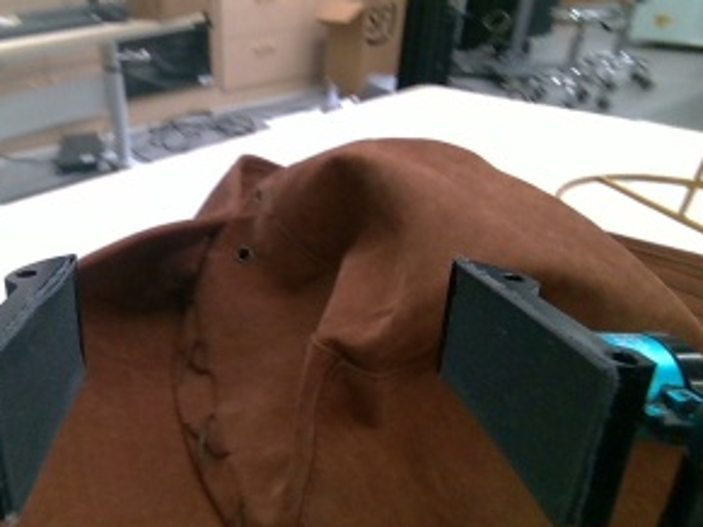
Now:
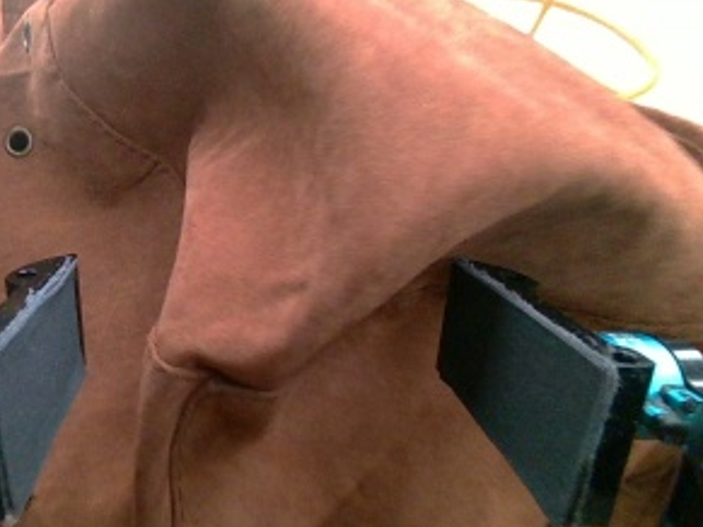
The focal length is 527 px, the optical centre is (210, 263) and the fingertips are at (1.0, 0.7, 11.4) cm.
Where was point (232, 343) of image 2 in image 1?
[353, 335]
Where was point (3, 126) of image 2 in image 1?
[235, 245]
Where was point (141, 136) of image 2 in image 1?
[317, 251]
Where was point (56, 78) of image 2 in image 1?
[273, 218]
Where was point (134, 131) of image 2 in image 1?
[313, 248]
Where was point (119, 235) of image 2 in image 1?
[298, 310]
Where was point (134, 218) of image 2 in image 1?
[308, 301]
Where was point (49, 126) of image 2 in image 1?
[264, 245]
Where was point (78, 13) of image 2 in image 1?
[291, 185]
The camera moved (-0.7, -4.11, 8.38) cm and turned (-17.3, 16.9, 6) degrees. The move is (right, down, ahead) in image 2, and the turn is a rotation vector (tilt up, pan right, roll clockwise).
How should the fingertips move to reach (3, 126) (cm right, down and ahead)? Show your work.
Same point in image 1: (235, 245)
Lens distortion: small
Without the rotation = (235, 245) rotated by (17.3, -16.9, -6) degrees = (61, 81)
Parallax in x = 61 - 3 = 58 px
Pixels from centre = 61 - 210 = -149 px
Depth = (focal length × move right - pixels from centre × move ahead) / parallax = (527 × (-0.7) - (-149) × 8.38) / 58 = (-368.9 - (-1248.62)) / 58 = 879.72 / 58 = 15.2 cm
Right of the camera = (x - centre x) × depth / focal length = (3 - 210) × 15.2 / 527 = -6.0 cm
Down from the camera = (y - centre y) × depth / focal length = (126 - 263) × 15.2 / 527 = -4.0 cm
Offset = (right, down, depth) - fingertips = (-6.0, -4.0, 15.2) - (1.0, 0.7, 11.4) = (-7.0, -4.7, 3.8) cm
Between the fingers? no
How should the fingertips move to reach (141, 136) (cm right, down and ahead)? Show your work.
Same point in image 1: (317, 251)
Lens distortion: small
Without the rotation = (317, 251) rotated by (17.3, -16.9, -6) degrees = (150, 83)
Parallax in y = 83 - 136 = -53 px
Pixels from centre = 83 - 263 = -180 px
Depth = (focal length × move down - pixels from centre × move ahead) / parallax = (527 × (-4.11) - (-180) × 8.38) / (-53) = (-2165.97 - (-1508.4)) / (-53) = -657.57 / (-53) = 12.4 cm
Right of the camera = (x - centre x) × depth / focal length = (141 - 210) × 12.4 / 527 = -1.6 cm
Down from the camera = (y - centre y) × depth / focal length = (136 - 263) × 12.4 / 527 = -3.0 cm
Offset = (right, down, depth) - fingertips = (-1.6, -3.0, 12.4) - (1.0, 0.7, 11.4) = (-2.6, -3.7, 1.0) cm
Between the fingers? no
